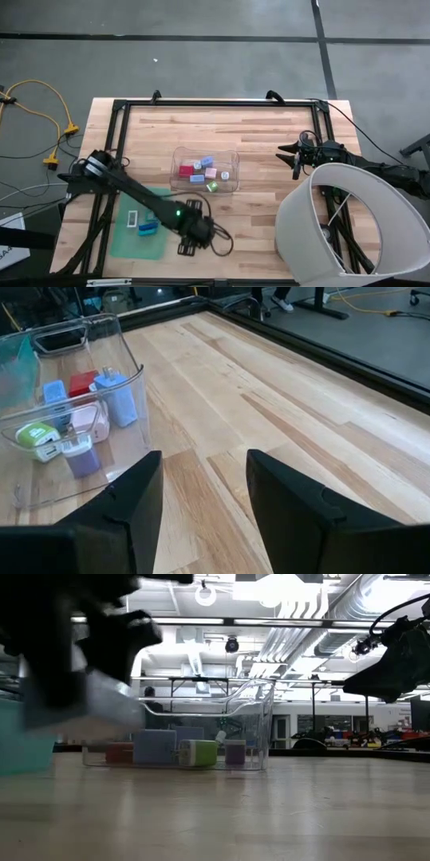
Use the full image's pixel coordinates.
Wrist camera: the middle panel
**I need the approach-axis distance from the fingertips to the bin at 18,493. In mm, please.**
roughly 139 mm

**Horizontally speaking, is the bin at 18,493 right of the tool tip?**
no

